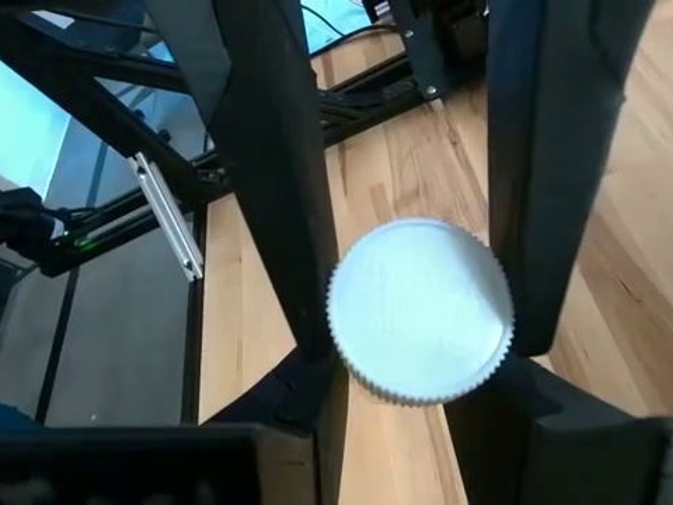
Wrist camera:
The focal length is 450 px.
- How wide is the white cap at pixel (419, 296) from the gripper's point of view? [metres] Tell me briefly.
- About 0.027 m.
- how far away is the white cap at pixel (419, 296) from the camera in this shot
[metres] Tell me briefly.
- 0.066 m from the camera.
